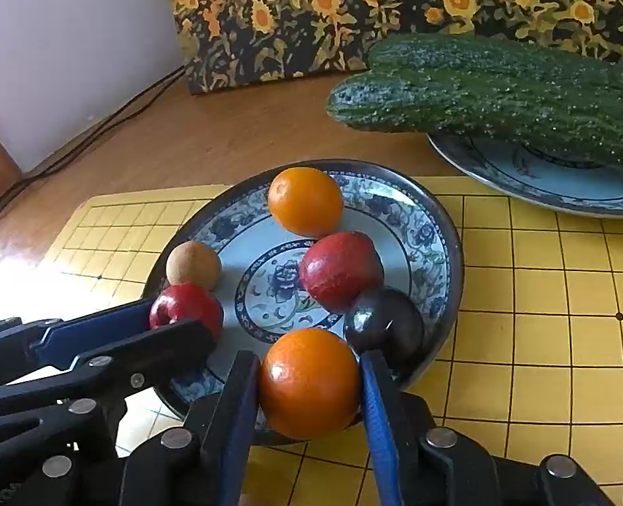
Would the spot at pixel (594, 417) be farther from the viewpoint than the spot at pixel (148, 406)?
Answer: No
What is the direct line distance between the spot at pixel (580, 397) and the spot at pixel (148, 406) (inches)?
Answer: Roughly 7.1 inches
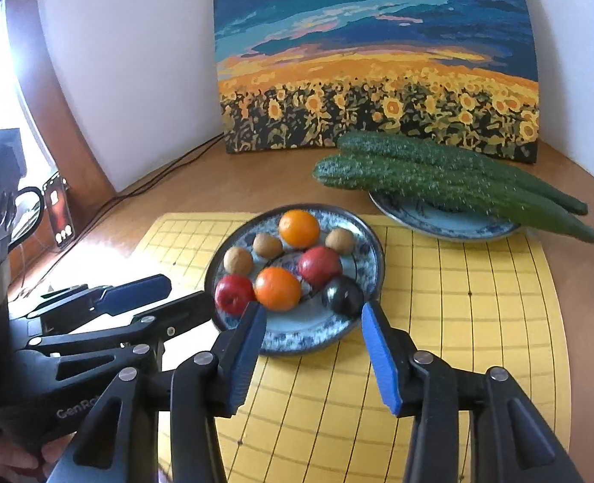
Would the spot at pixel (284, 51) be farther from the viewpoint than the spot at pixel (228, 247)?
Answer: Yes
What is the direct line distance between the spot at pixel (127, 60) and the spot at pixel (228, 247) (inches)?
Answer: Roughly 17.6 inches
